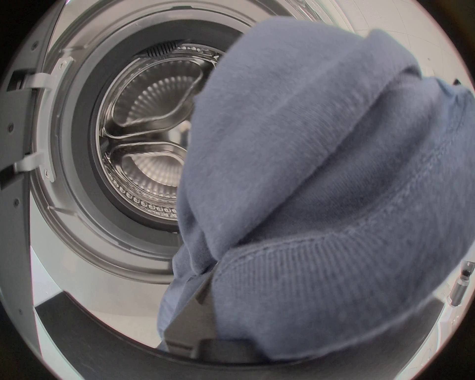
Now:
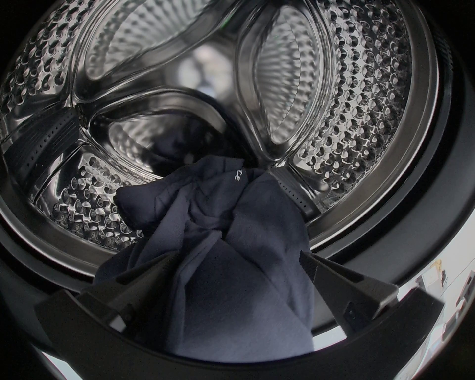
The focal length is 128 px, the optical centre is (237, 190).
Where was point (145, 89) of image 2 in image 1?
[153, 141]
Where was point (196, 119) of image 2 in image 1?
[177, 160]
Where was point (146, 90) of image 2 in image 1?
[153, 142]
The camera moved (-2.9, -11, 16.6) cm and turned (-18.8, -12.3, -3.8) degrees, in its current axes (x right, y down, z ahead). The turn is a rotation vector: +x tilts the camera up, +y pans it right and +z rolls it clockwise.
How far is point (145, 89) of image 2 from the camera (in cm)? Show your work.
Match in image 1: (153, 141)
Lens distortion: too large to triangulate
Depth ≈ 13.4 cm
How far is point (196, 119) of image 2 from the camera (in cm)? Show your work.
Match in image 1: (177, 160)
Lens distortion: too large to triangulate
Depth ≈ 19.9 cm
